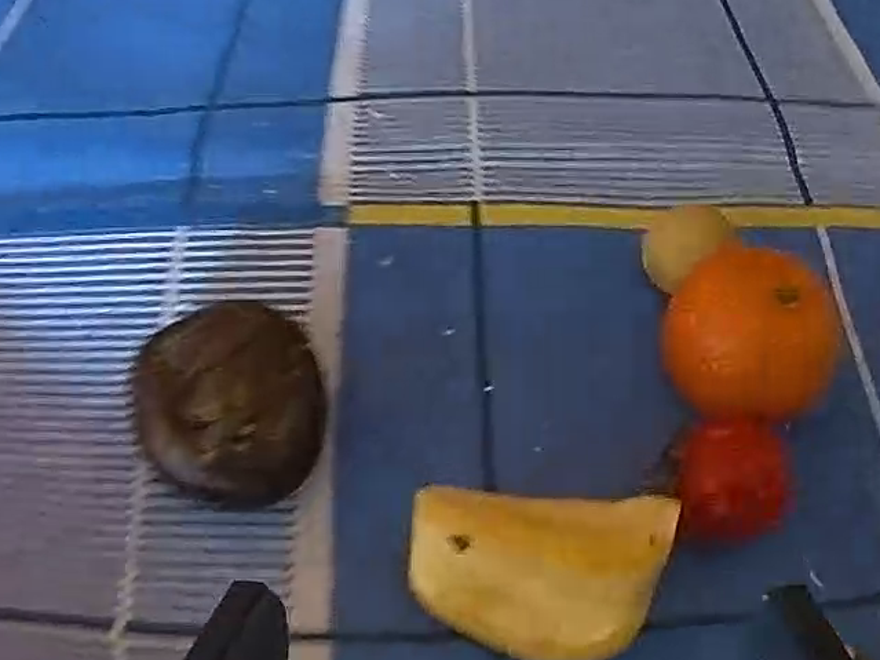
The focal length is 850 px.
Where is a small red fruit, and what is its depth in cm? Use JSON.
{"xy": [731, 470], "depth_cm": 16.3}
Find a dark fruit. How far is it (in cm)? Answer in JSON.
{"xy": [227, 389], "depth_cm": 16.2}
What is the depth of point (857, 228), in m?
0.225
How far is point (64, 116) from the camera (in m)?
0.233
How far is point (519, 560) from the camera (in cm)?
13.9
